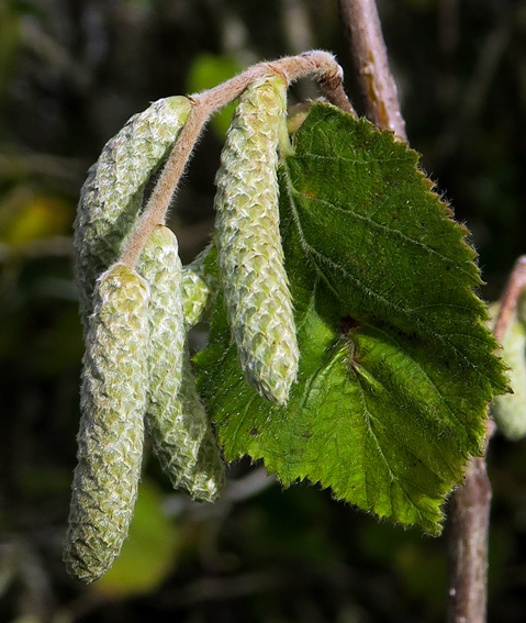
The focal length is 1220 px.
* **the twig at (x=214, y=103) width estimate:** 0.002 m
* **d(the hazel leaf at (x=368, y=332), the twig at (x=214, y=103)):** 0.024 m
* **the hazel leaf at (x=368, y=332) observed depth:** 0.105 m
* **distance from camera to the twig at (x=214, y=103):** 0.095 m
